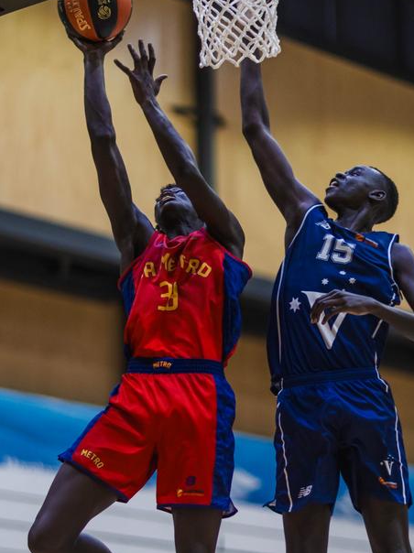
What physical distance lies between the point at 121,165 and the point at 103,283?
6555 millimetres

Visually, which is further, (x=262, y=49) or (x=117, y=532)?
(x=117, y=532)

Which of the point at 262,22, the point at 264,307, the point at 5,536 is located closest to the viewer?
the point at 262,22

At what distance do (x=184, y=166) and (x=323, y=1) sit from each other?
9636mm

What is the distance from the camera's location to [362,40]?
15.8m

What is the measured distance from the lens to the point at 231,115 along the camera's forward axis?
14.3 meters

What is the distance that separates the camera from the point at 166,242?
254 inches

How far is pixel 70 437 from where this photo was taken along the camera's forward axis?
1198cm

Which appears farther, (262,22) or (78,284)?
(78,284)

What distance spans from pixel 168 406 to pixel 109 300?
7290 mm

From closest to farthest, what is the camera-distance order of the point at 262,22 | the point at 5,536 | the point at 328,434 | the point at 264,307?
the point at 328,434 → the point at 262,22 → the point at 5,536 → the point at 264,307

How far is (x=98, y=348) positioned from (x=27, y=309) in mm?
847

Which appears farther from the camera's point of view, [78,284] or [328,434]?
[78,284]

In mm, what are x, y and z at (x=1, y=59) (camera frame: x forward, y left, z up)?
(12711, 1998, 2112)

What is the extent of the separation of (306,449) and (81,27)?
2.45m

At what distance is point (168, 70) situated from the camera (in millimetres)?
13919

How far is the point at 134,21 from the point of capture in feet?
44.8

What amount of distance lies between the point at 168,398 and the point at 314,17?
10086 millimetres

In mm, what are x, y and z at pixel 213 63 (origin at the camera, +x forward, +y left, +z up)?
(7331, -38, 1188)

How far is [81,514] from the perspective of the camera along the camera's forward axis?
19.1ft

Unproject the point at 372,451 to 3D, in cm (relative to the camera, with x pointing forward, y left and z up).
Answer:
(574, -73, -77)

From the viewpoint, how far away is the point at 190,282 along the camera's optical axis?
244 inches

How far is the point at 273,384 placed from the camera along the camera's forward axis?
20.1ft
